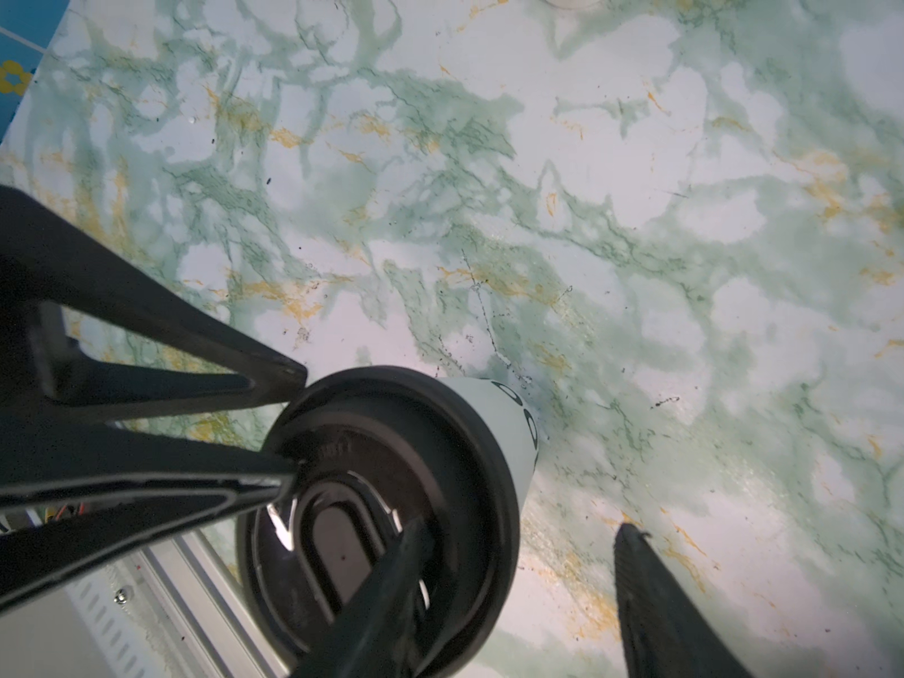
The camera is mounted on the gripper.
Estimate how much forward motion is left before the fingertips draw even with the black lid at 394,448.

Roughly 0.014 m

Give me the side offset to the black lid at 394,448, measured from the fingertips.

Left by 0.031 m

